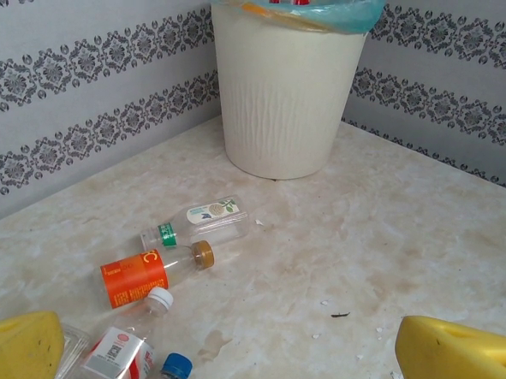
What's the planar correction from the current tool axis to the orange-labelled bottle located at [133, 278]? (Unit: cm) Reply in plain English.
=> To center the orange-labelled bottle located at [133, 278] on the tool axis, the gripper moves 11.9 centimeters to the left and 19.4 centimeters down.
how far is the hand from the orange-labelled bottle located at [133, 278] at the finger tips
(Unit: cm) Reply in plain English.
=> From the fingertips, the distance to the orange-labelled bottle located at [133, 278] comes to 35.5 centimeters.
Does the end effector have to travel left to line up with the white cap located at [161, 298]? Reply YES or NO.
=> YES.
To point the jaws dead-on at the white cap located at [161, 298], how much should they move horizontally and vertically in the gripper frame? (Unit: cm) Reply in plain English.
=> Aligning the claw with the white cap located at [161, 298] in the gripper frame takes 8.3 centimeters to the left and 21.0 centimeters down.
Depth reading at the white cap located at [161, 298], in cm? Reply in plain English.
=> From the lens, the white cap located at [161, 298] is about 41.5 centimeters away.
